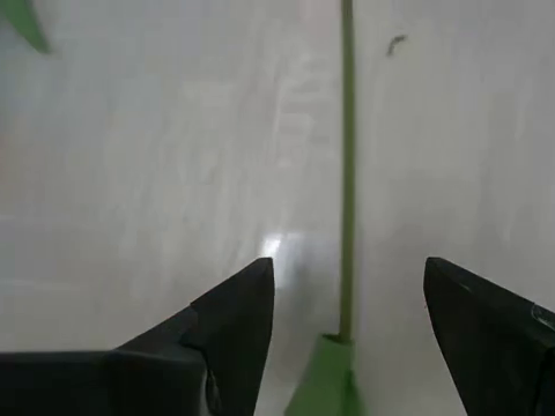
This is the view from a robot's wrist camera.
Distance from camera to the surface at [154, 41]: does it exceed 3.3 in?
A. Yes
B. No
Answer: A
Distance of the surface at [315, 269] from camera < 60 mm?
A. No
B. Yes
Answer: A
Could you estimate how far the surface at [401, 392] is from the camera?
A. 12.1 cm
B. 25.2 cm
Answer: A
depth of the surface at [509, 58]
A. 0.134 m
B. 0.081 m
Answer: A
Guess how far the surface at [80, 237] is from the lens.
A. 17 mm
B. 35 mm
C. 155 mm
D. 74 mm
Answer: C
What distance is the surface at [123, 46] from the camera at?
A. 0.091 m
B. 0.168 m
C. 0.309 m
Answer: B
